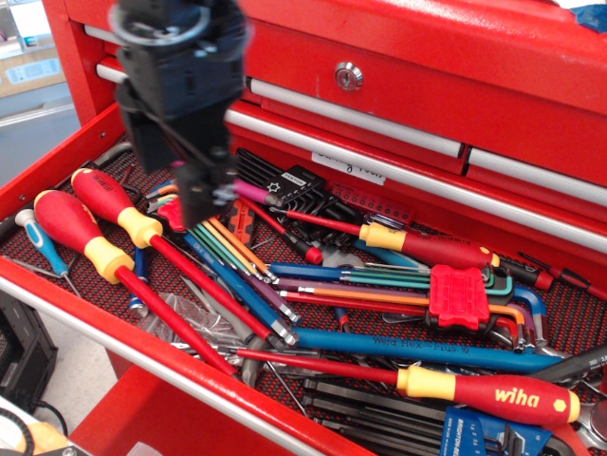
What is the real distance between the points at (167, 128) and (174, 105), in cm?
1.1
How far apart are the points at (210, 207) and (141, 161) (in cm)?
7.1
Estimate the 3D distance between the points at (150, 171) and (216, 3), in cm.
11.6
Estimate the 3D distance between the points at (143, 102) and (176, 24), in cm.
5.3
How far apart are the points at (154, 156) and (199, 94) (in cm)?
7.7
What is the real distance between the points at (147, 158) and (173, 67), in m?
0.092
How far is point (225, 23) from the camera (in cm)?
24.1
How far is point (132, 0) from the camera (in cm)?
22.3
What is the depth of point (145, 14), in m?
0.225
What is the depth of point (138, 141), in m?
0.309
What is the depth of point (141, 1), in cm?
22.1
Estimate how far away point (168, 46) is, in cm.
22.6
